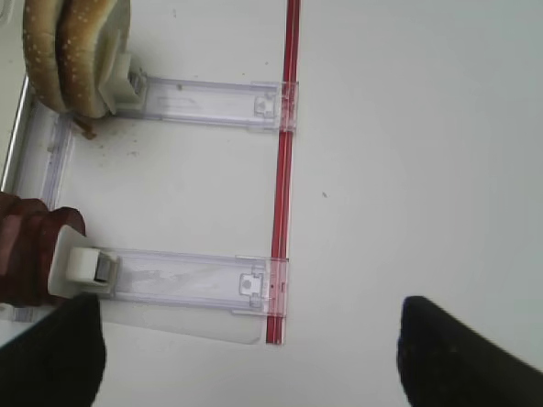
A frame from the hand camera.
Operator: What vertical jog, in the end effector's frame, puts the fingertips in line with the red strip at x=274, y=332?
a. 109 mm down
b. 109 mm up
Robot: a
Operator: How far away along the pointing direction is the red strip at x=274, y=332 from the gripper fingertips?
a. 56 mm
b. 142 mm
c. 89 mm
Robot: b
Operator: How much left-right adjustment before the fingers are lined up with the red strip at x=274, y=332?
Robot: 16 mm right
